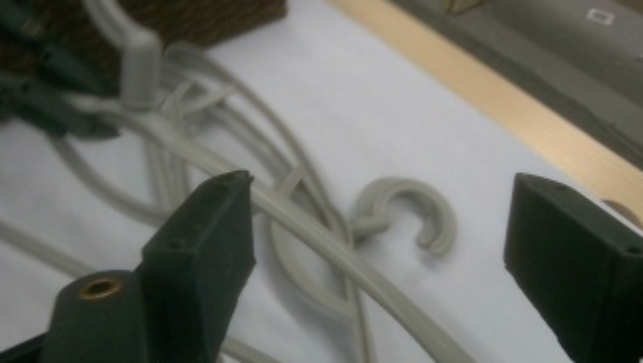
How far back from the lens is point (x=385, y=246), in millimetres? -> 313
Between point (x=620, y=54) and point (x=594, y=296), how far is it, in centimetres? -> 213.8
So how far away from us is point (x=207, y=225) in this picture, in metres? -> 0.074
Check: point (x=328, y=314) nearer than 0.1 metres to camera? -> Nope
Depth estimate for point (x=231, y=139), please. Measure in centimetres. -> 36.2
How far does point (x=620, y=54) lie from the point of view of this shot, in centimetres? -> 173.9
